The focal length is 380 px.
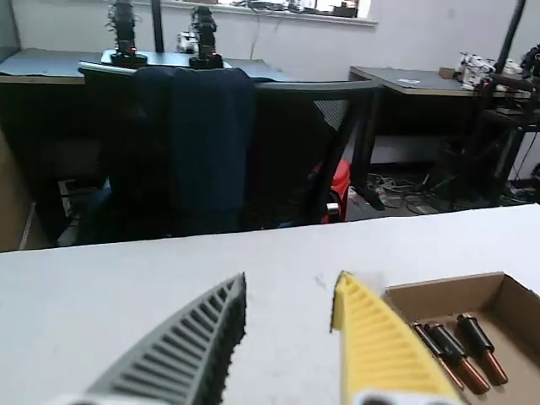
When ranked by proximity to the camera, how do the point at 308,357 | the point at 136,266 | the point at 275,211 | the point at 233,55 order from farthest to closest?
the point at 233,55 > the point at 275,211 > the point at 136,266 > the point at 308,357

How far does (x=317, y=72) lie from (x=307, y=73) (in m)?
0.06

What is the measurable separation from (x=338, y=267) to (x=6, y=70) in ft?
4.77

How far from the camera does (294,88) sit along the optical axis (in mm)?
608

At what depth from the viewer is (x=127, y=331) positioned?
369mm

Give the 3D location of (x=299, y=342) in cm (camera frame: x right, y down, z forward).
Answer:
(2.7, 13.4, 37.0)

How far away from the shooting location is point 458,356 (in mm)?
350

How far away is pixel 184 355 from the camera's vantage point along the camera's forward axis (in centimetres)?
8.8

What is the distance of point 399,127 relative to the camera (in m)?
2.34

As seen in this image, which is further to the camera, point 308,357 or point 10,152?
point 10,152

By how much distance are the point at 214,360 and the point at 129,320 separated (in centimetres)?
32.8

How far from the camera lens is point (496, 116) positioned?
1.89 meters

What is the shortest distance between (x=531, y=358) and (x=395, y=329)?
0.37 m

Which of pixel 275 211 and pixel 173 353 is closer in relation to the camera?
pixel 173 353

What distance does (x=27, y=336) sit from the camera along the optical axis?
1.172ft

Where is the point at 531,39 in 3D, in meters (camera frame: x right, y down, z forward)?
(1.630, -1.031, 2.374)

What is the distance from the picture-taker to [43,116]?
140.0cm

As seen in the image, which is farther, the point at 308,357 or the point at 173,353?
the point at 308,357

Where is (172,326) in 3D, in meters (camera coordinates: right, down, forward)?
(-0.025, 0.031, 0.096)

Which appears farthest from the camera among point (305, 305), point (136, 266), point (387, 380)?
point (136, 266)

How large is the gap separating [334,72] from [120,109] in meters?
2.01

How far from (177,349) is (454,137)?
8.465ft

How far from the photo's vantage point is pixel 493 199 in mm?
2082
